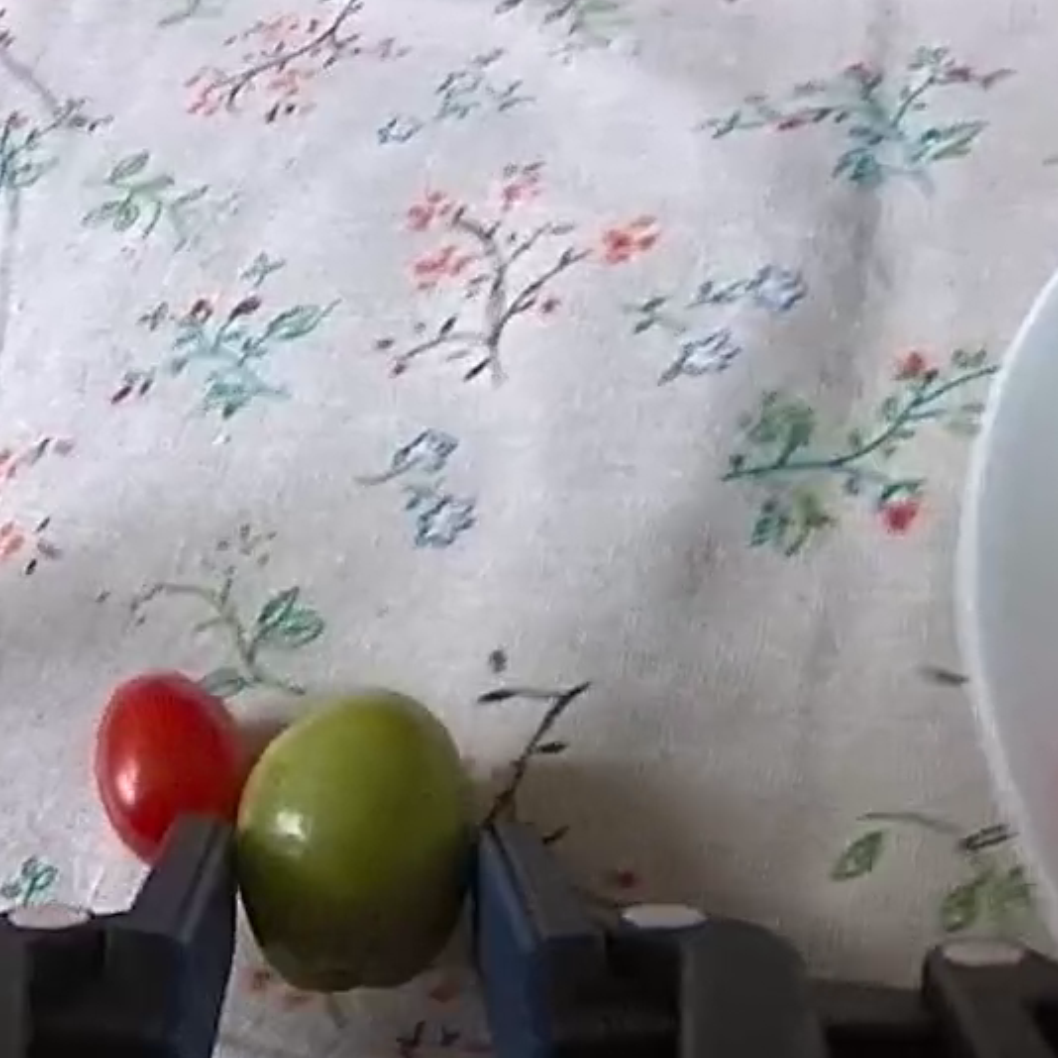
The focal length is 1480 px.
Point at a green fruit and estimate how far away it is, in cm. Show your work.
Location: (359, 797)
Edge pixels: (355, 696), (355, 987)
Size in pixels = 987 − 696 = 291 px
True size ≈ 3.0 cm
Distance from the camera = focal length × true size / size in pixels = 1480 × 3.0 / 291 = 15.3 cm
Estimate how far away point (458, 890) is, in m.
0.149
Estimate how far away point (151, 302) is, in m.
0.285
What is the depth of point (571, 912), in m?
0.113
